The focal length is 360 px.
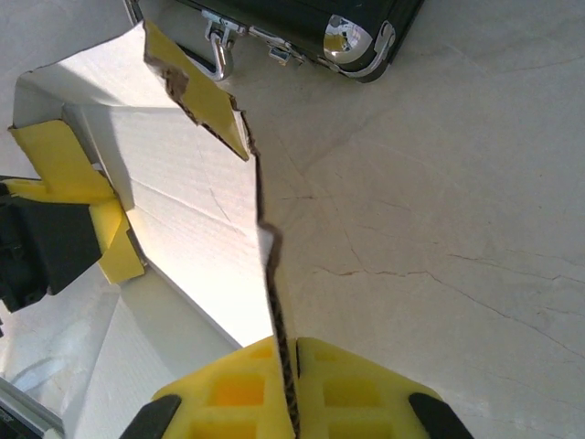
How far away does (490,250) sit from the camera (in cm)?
18.7

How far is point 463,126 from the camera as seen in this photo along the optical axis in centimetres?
18.9

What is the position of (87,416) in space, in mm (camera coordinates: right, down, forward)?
(-207, 201, 366)

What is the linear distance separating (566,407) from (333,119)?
7.71 inches

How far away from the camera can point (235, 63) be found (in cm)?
25.0

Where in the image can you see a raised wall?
(274, 274)

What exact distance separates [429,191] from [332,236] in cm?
6.4

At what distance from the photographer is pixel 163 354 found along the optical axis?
0.30 m

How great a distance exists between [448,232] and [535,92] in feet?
0.26

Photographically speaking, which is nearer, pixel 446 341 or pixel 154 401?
pixel 154 401

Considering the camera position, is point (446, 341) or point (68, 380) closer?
point (446, 341)

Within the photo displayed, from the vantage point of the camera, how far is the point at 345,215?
223 mm

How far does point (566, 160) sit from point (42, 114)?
28.7 centimetres

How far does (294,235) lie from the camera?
0.787 ft

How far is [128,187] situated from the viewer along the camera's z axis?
0.751 ft

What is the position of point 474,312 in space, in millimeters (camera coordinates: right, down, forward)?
(101, 50, 193)

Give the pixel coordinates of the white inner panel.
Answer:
[174, 183]

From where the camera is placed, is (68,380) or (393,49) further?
(68,380)

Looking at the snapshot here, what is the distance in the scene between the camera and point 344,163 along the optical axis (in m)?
0.22
